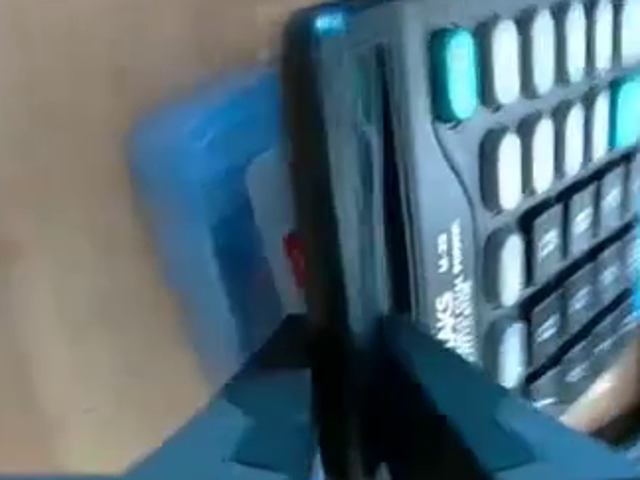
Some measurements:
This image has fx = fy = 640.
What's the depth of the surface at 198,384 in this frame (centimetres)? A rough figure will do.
It's 18 centimetres away.

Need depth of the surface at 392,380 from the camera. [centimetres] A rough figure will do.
The depth is 9 centimetres.

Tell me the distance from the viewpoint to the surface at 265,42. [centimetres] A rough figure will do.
Looks like 17 centimetres.

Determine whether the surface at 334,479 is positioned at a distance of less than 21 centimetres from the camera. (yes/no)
yes

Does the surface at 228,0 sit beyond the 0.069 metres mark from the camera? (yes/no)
yes

